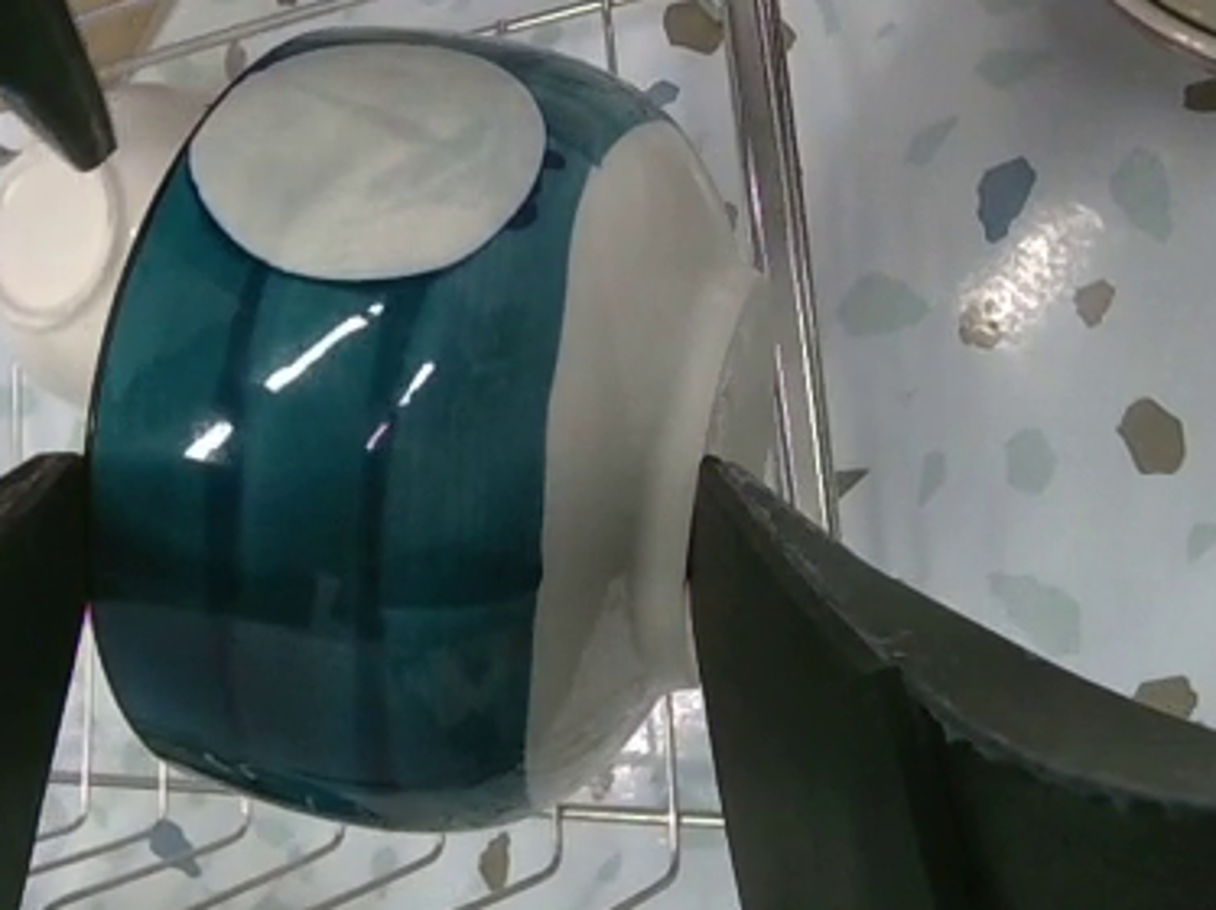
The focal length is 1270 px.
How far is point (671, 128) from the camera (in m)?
0.16
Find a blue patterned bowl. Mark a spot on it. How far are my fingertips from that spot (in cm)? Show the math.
Where the fingertips would meet: pixel (389, 486), depth ~ 14.8 cm
Blue patterned bowl: pixel (434, 307), depth ~ 13.4 cm
Forward = object depth - fingertip depth = 13.4 - 14.8 = -1.4 cm
Right of the fingertips ~ 0.5 cm
Down from the fingertips ~ -2.1 cm
Distance = sqrt(forward**2 + right**2 + down**2) = sqrt((-1.4)**2 + 0.5**2 + (-2.1)**2) = 2.6 cm
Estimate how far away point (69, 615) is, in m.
0.14
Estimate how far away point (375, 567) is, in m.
0.13
